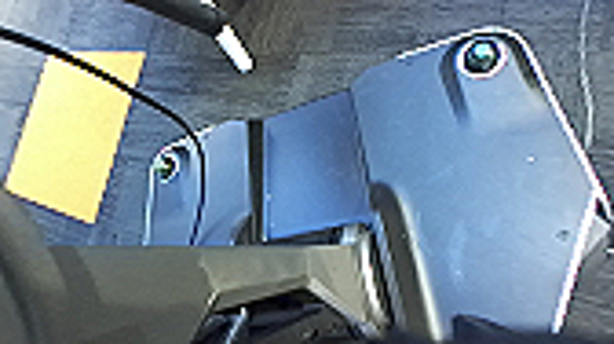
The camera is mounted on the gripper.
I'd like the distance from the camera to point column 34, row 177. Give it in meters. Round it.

1.16 m

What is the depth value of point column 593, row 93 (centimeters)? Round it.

59 cm

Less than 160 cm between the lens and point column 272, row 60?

yes

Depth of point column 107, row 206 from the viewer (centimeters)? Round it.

104 cm

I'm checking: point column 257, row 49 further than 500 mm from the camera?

yes

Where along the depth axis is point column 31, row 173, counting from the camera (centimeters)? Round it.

118 cm

